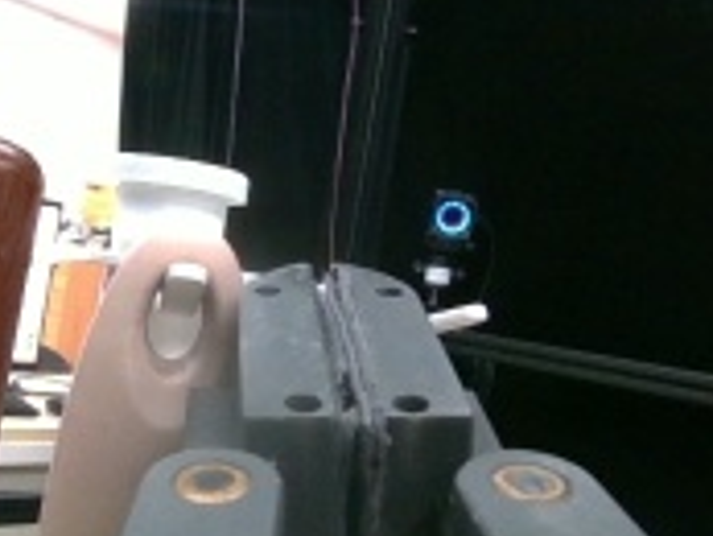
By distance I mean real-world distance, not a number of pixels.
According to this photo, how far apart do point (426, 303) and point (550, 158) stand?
11.84 inches

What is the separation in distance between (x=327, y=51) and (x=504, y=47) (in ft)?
0.96

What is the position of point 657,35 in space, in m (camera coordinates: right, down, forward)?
(0.413, -0.325, 1.320)

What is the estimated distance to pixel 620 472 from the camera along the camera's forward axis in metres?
1.28

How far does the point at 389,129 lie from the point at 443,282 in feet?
0.87

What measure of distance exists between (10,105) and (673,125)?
3694mm

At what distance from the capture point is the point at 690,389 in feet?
3.95

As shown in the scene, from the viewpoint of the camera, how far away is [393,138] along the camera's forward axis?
1.51 m

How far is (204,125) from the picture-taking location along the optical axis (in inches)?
69.14

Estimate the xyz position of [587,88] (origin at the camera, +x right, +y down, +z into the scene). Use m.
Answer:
(0.333, -0.264, 1.380)

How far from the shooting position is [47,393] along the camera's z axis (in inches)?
71.75

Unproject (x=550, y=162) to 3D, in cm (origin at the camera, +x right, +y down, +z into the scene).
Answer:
(28.7, -15.9, 141.2)

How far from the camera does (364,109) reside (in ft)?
4.89

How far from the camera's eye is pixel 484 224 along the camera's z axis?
1483mm

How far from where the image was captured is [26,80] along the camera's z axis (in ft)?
14.12

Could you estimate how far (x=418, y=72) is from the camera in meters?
1.59
